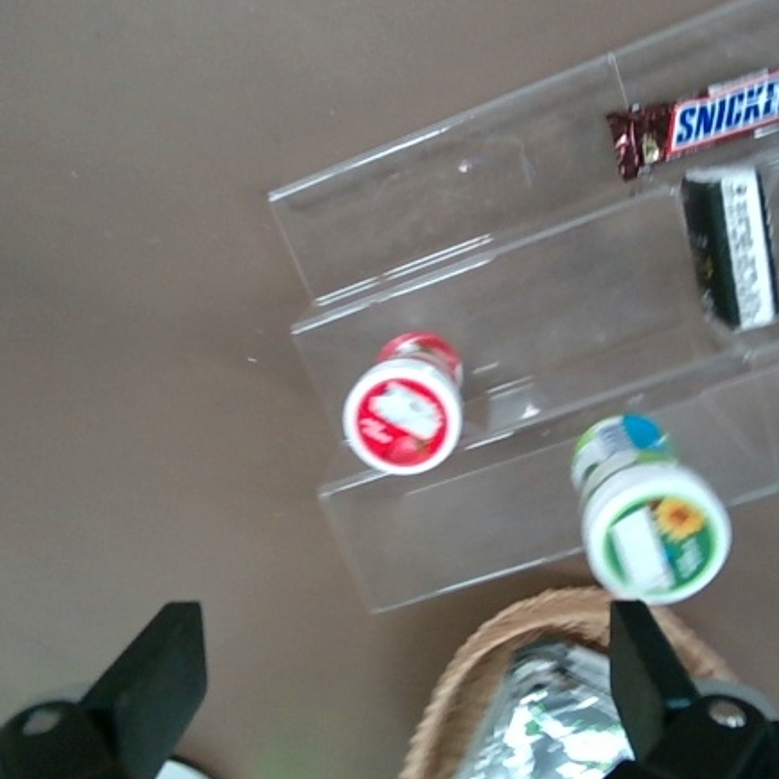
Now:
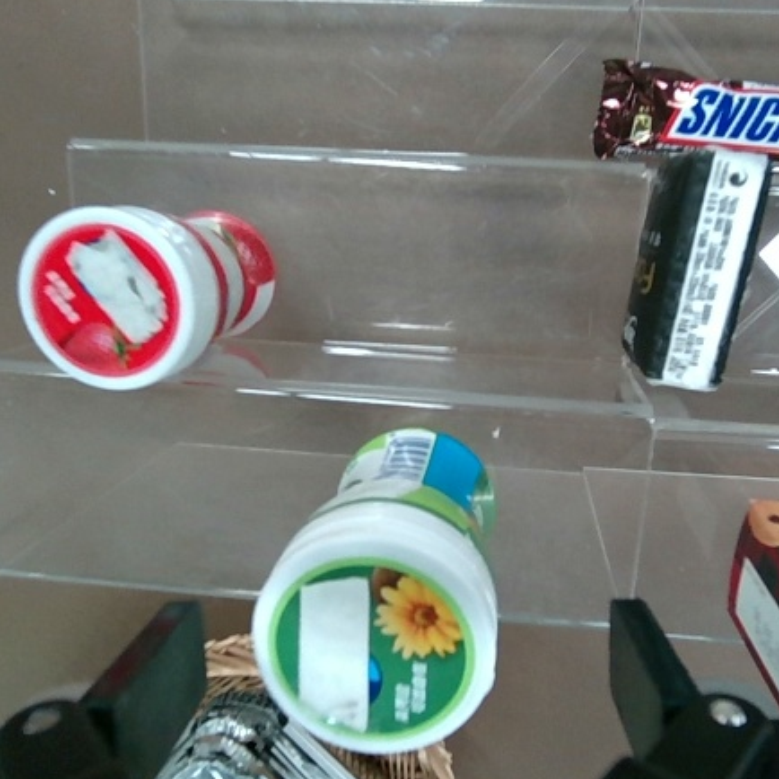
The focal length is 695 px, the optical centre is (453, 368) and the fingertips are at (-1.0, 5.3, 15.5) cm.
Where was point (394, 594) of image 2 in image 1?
[660, 511]
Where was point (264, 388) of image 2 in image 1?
[499, 434]
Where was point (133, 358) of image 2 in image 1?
[430, 447]
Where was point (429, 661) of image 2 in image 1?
[691, 538]
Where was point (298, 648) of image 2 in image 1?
[625, 559]
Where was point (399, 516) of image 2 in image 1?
[640, 471]
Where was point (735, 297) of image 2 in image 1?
[768, 256]
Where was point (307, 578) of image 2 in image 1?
[612, 523]
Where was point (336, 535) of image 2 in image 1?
[616, 495]
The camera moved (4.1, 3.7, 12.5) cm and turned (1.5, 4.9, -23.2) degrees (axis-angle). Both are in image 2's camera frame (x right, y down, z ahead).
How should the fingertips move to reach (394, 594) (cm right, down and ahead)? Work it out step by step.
In image 1: (660, 511)
Lens distortion: small
Without the rotation = (660, 511) rotated by (-1.5, -4.9, 23.2) degrees = (524, 585)
Shift in x = 524 − 394 = 130 px
Pixels from centre = 524 − 453 = 71 px
Depth = (focal length × move right − pixels from centre × move ahead) / shift = (695 × 4.1 − 71 × 12.5) / 130 = (2849.5 − 887.5) / 130 = 1962 / 130 = 15.1 cm
Right of the camera = (x − centre x) × depth / focal length = (394 − 453) × 15.1 / 695 = -1.3 cm
Down from the camera = (y − centre y) × depth / focal length = (594 − 368) × 15.1 / 695 = 4.9 cm
From the fingertips = (right, down, depth) − fingertips = (-1.3, 4.9, 15.1) − (-1.0, 5.3, 15.5) = (-0.3, -0.4, -0.4) cm
If I closed now, would that point be between the fingertips? yes
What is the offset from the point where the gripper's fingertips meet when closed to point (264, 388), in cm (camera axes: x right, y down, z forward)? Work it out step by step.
In image 1: (499, 434)
Lens distortion: small
Without the rotation = (499, 434) rotated by (-1.5, -4.9, 23.2) degrees = (408, 453)
Shift in x = 408 − 264 = 144 px
Pixels from centre = 408 − 453 = -45 px
Depth = (focal length × move right − pixels from centre × move ahead) / shift = (695 × 4.1 − (-45) × 12.5) / 144 = (2849.5 − (-562.5)) / 144 = 3412 / 144 = 23.7 cm
Right of the camera = (x − centre x) × depth / focal length = (264 − 453) × 23.7 / 695 = -6.4 cm
Down from the camera = (y − centre y) × depth / focal length = (388 − 368) × 23.7 / 695 = 0.7 cm
From the fingertips = (right, down, depth) − fingertips = (-6.4, 0.7, 23.7) − (-1.0, 5.3, 15.5) = (-5.4, -4.6, 8.2) cm
If I closed now, would that point be between the fingertips? no
